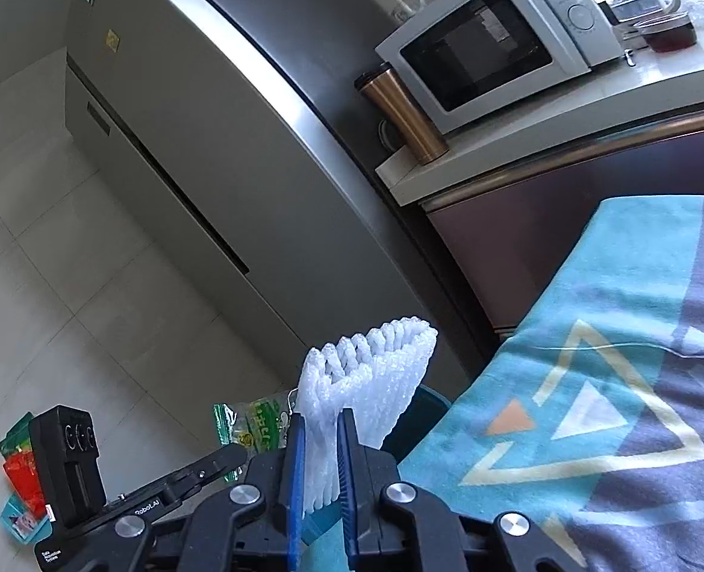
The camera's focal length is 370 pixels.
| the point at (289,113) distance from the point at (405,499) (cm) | 63.3 |
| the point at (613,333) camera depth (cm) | 20.5 |
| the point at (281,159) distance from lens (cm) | 64.0 |
